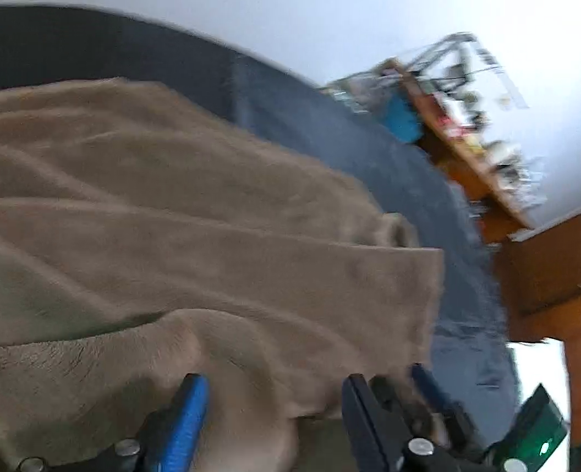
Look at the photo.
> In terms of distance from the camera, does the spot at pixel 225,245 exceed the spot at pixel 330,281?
No
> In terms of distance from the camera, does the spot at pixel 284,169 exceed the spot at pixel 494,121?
No
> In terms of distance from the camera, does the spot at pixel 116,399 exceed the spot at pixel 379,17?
No
